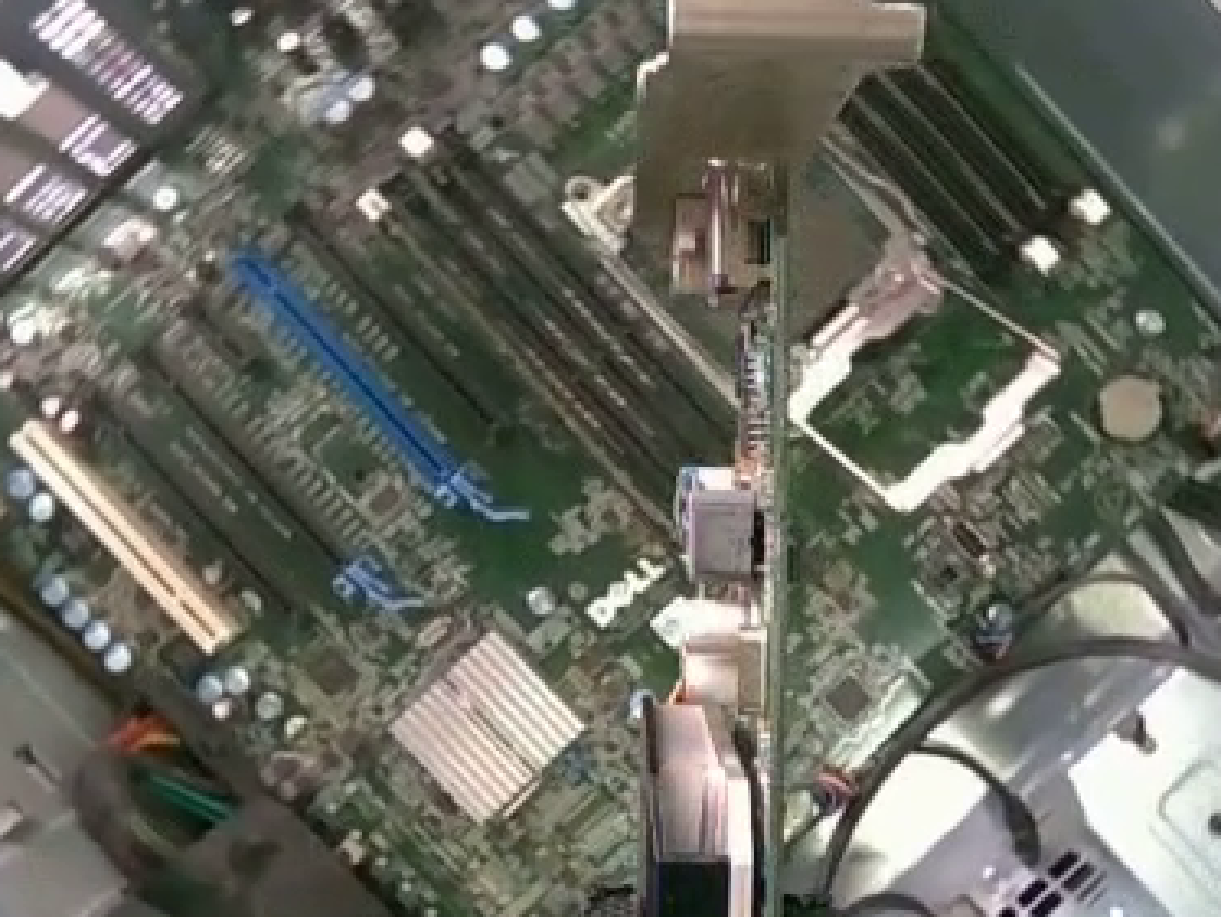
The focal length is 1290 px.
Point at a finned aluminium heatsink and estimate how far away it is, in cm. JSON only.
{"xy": [484, 726], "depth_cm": 38.3}
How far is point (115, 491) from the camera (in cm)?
38.5
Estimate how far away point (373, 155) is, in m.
0.384
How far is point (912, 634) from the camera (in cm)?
39.5
